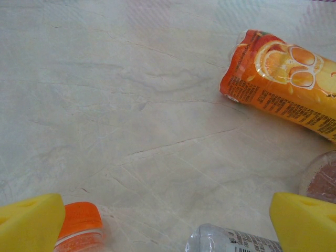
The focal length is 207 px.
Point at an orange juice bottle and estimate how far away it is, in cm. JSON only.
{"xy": [286, 86], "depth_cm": 15.6}
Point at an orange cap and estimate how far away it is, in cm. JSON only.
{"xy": [79, 226], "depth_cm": 10.4}
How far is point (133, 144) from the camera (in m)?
0.17
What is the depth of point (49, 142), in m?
0.17
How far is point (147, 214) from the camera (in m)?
0.14
